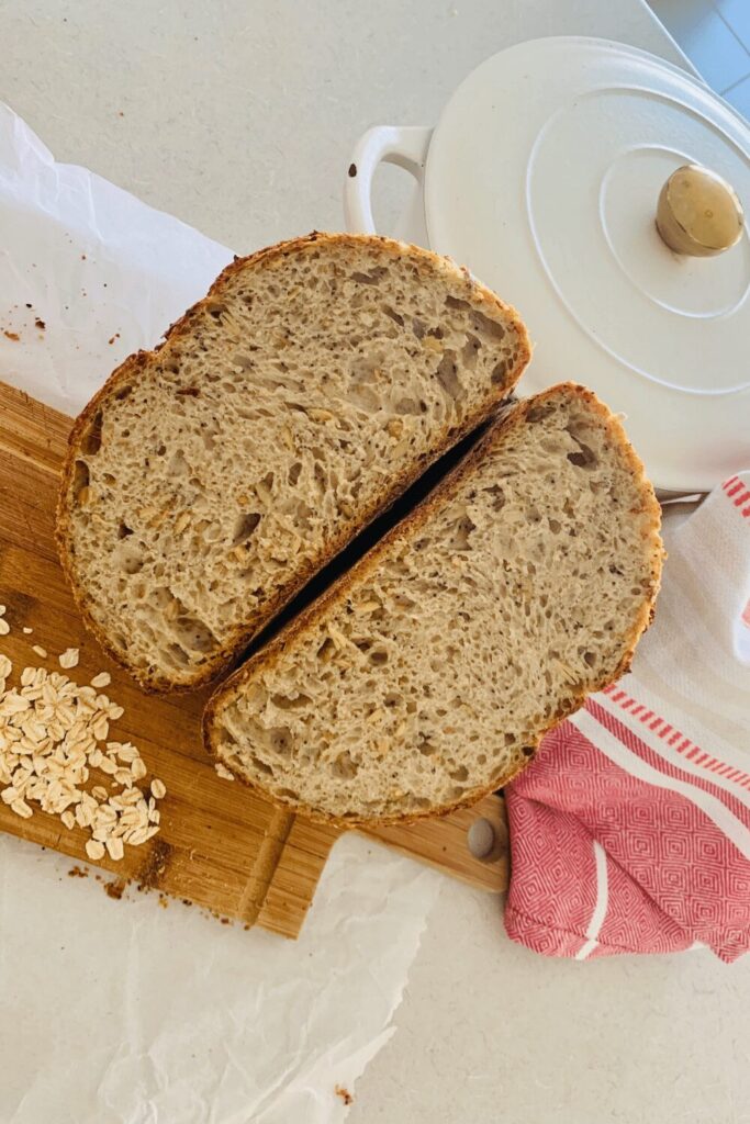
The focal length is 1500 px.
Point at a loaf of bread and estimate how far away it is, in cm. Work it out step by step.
Pixel: (270, 439)
Edges: (85, 615), (456, 268)
Apparent size = sqrt((456 - 85)^2 + (615 - 268)^2) = 508 px
Physical size: about 20.5 cm
Distance from the camera = focal length * physical size / apparent size = 1500 * 20.5 / 508 = 60.5 cm
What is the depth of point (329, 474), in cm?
61.2
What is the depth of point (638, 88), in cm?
63.7
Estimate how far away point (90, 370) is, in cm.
67.9
